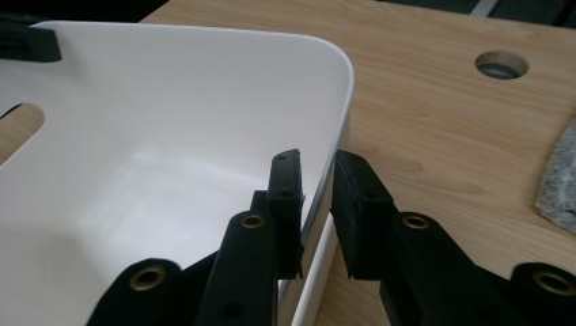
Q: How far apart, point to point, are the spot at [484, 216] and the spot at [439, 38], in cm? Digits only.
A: 23.7
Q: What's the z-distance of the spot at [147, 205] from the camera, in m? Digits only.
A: 0.278
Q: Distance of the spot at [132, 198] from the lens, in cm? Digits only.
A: 28.5
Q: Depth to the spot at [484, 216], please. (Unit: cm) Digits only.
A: 22.8
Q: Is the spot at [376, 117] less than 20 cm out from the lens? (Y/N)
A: N
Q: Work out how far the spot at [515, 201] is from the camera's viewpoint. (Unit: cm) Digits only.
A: 23.1
